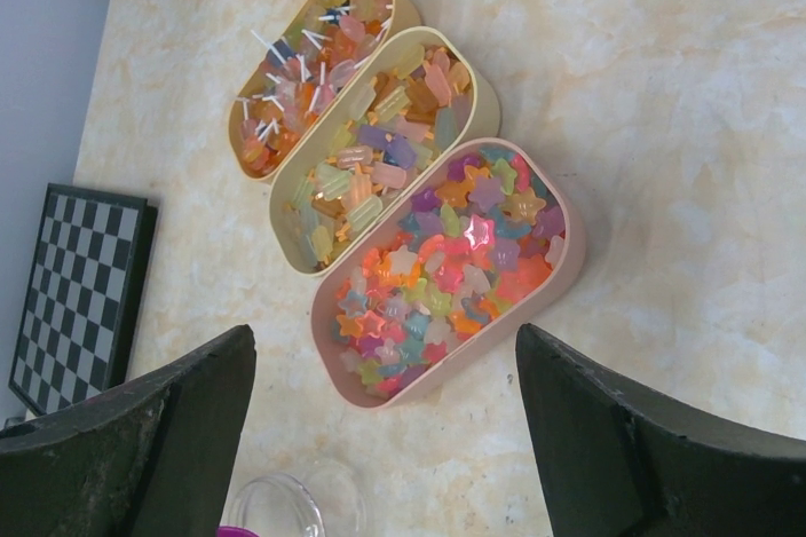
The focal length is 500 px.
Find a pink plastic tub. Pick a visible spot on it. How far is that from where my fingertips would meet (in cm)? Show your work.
Where the fingertips would meet: pixel (385, 334), depth ≈ 14.9 cm
Pink plastic tub: pixel (379, 238), depth ≈ 33.2 cm
Ahead = object depth − fingertip depth = 33.2 − 14.9 = 18.3 cm
Right of the fingertips ≈ -0.9 cm
Down from the fingertips ≈ -3.8 cm
Straight-line distance = √(ahead² + right² + down²) = √(18.3² + (-0.9)² + (-3.8)²) = 18.7 cm
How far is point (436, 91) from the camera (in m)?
0.328
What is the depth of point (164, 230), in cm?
56.4
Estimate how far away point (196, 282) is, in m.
0.514
